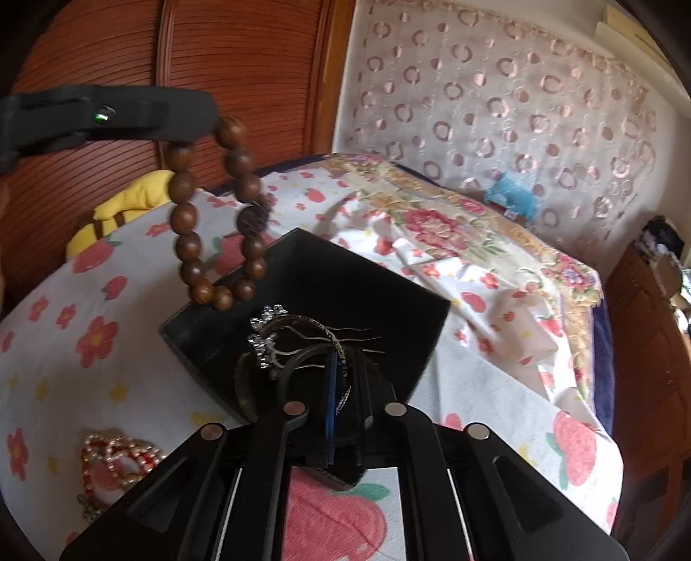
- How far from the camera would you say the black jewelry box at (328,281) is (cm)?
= 20.2
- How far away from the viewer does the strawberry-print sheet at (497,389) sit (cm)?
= 17.9
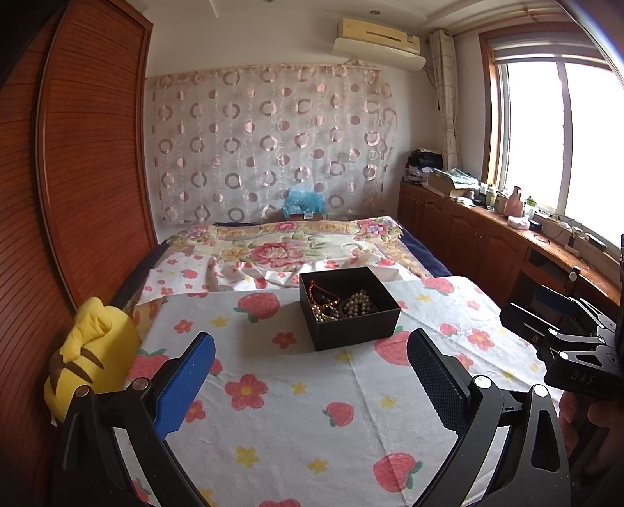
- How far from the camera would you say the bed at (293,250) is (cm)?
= 124.2
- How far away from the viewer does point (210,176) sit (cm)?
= 187.9
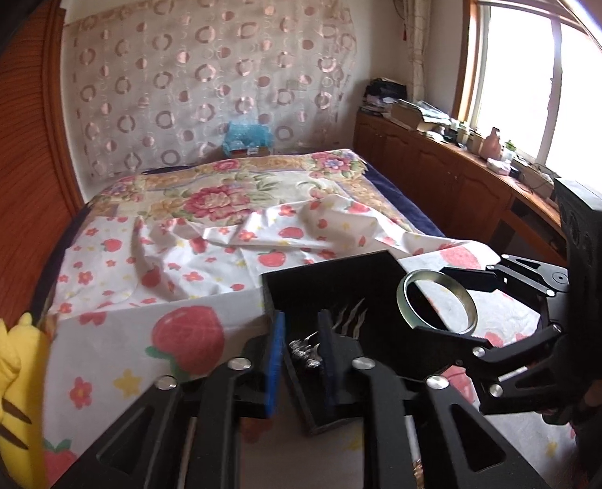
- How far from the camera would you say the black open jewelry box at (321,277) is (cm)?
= 21.3
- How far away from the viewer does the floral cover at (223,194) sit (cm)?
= 97.1
